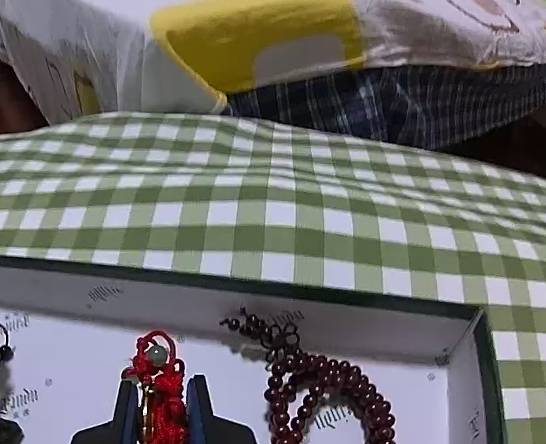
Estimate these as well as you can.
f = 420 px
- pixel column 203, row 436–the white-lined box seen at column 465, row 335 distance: 11.2 cm.
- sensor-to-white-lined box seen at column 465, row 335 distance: 14.7 cm.
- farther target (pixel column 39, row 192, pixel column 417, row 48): Pixel column 417, row 48.
